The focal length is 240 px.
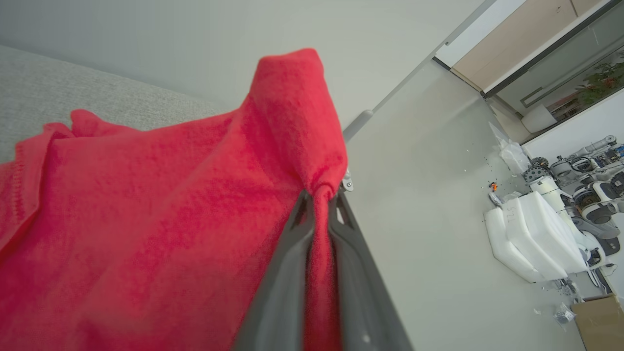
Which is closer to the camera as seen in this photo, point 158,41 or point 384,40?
point 158,41

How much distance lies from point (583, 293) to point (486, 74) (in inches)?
104.93

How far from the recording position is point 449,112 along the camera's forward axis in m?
2.27

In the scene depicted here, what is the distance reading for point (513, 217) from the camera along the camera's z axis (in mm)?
1362

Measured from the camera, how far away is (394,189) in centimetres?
119.7

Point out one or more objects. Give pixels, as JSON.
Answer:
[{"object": "red garment", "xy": [169, 219]}]

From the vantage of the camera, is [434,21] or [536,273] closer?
[434,21]

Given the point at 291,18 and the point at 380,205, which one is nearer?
the point at 291,18

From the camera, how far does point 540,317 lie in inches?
51.86

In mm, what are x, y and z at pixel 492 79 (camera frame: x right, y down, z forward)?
(2457, -1307, 3224)

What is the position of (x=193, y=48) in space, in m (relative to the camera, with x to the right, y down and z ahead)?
(-0.249, -0.268, 0.504)

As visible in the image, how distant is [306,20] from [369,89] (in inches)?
10.69

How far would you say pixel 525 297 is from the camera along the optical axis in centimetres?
132.5

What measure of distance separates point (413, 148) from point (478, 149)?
109.7 cm

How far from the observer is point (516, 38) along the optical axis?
2761 millimetres

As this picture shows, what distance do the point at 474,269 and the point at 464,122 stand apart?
5.462 ft

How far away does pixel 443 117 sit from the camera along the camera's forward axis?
6.884 feet

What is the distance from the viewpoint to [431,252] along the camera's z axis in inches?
43.11
